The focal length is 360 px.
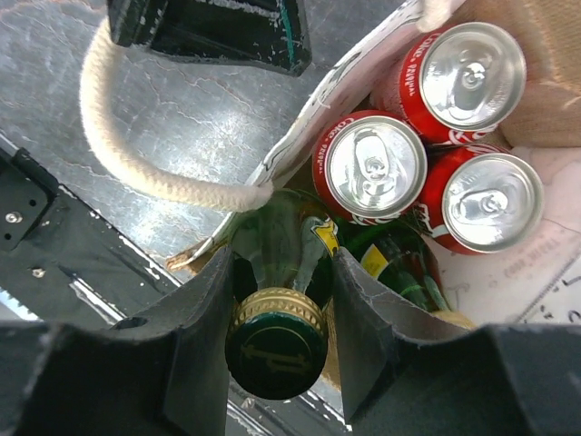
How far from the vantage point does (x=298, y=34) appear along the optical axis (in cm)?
14.5

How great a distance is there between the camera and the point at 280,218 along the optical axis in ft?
0.535

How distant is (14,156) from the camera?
12.25 inches

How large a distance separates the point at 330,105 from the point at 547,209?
15.0 cm

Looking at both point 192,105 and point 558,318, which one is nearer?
point 558,318

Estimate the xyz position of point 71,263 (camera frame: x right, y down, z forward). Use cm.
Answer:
(-20.0, 4.1, 32.1)

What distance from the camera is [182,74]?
0.296 meters

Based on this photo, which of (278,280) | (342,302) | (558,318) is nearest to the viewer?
(342,302)

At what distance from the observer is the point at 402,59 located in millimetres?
194

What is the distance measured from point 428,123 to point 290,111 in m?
0.139

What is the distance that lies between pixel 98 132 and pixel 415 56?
155 mm

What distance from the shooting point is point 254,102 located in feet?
0.976

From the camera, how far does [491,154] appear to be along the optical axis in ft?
0.605

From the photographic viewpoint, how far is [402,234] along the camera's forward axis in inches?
8.10

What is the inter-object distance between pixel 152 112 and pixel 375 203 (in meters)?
0.214

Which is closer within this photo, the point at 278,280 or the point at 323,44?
the point at 278,280

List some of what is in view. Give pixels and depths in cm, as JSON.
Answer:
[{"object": "green bottle", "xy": [404, 272], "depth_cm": 18.4}, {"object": "gold cap", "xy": [275, 343], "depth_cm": 10.4}]

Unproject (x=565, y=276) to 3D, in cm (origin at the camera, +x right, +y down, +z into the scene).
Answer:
(14.2, 3.0, 18.1)
